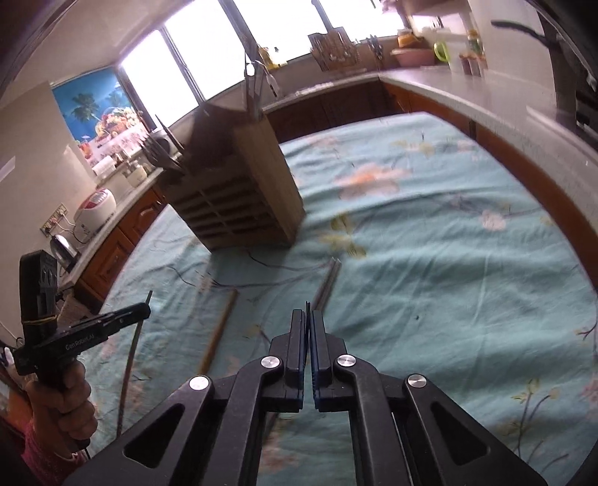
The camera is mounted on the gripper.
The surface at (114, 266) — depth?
About 904mm.

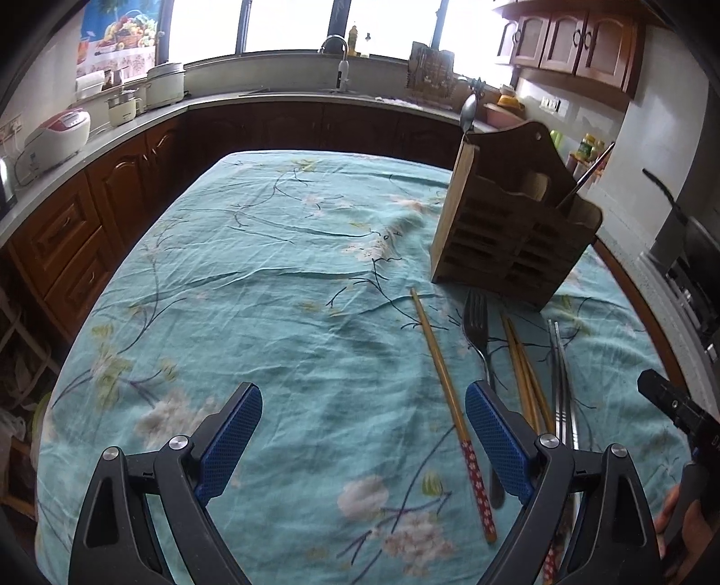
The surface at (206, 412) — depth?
About 168mm.

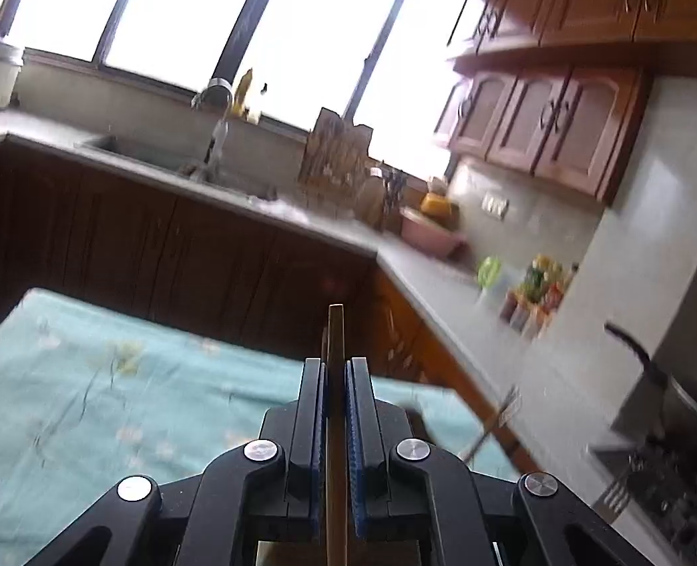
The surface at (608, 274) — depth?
About 948mm.

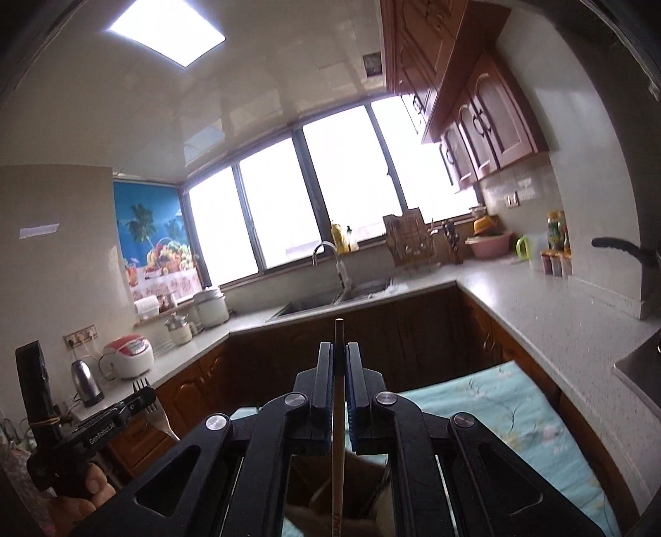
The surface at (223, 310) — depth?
About 2008mm.

